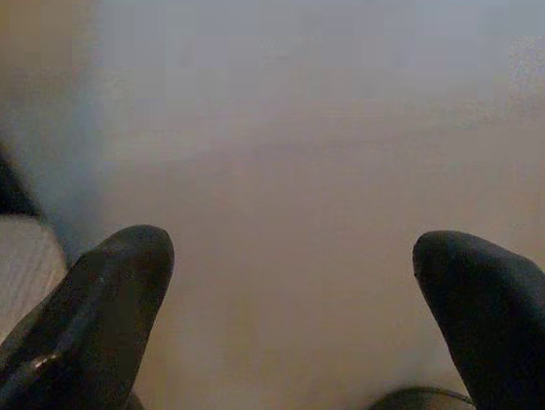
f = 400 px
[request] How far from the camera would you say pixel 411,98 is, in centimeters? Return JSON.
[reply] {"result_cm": 27.4}
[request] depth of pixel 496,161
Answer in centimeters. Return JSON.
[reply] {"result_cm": 32.5}
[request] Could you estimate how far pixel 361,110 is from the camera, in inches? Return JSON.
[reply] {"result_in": 10.8}
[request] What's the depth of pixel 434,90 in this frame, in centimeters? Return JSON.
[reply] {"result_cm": 27.2}
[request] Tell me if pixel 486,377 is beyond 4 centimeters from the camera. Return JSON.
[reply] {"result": true}
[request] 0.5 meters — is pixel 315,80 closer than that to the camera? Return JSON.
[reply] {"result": true}
